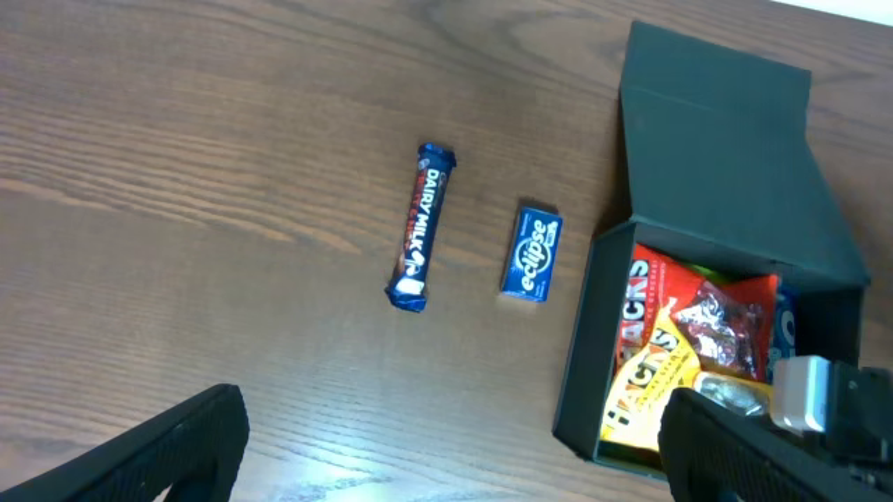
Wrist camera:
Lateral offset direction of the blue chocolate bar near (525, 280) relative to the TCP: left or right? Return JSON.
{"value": "right"}
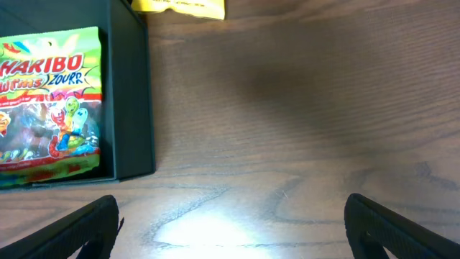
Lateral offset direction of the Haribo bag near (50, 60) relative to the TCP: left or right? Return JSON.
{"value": "left"}
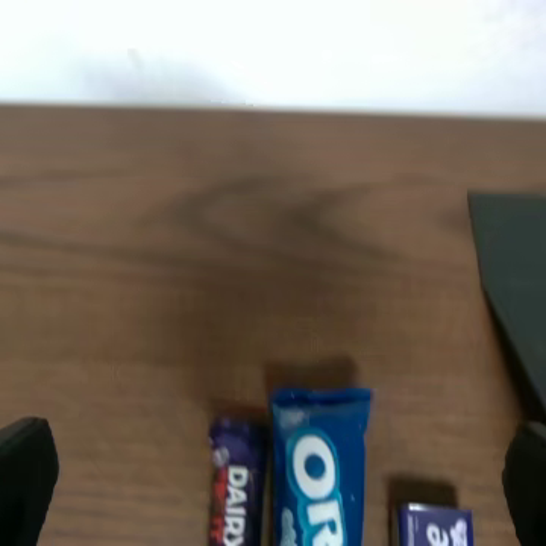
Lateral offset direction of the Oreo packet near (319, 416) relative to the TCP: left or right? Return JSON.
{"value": "right"}
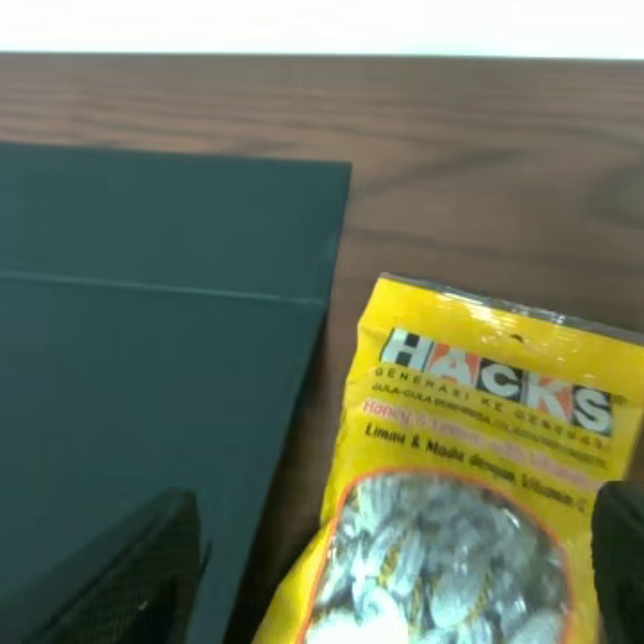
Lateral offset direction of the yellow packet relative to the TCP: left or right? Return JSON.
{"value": "right"}
